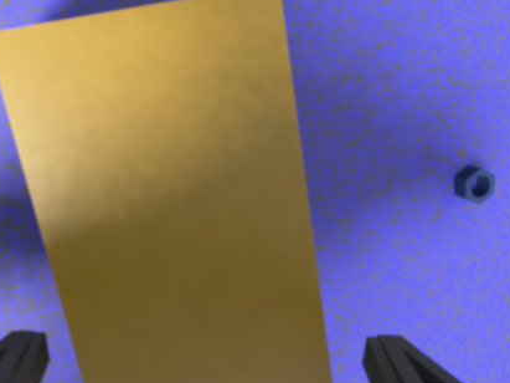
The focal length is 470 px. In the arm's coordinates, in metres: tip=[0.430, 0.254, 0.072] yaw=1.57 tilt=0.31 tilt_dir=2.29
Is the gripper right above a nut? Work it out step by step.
Nut: at (480, 185)
Going straight down, the gripper lands at: (176, 274)
Gap right in the picture ≈ 0.091 m
Gap up in the picture ≈ 0.020 m
Picture right, in the arm's axes = (cos(yaw), sin(yaw)) = (cos(1.57), sin(1.57)) = (0.001, 1.000)
Picture up, in the arm's axes = (-sin(yaw), cos(yaw)) = (-1.000, 0.001)
Move = gap right × picture right + gap up × picture up = 0.091 × (0.001, 1.000) + 0.020 × (-1.000, 0.001) = (-0.020, 0.091) m
New position = tip + move = (0.430, 0.254) + (-0.020, 0.091) = (0.410, 0.345) m
Distance to move = √((-0.020)² + 0.091²) = 0.093 m
Lined up (within 0.02 m)? 0.093 ≥ 0.02, so no
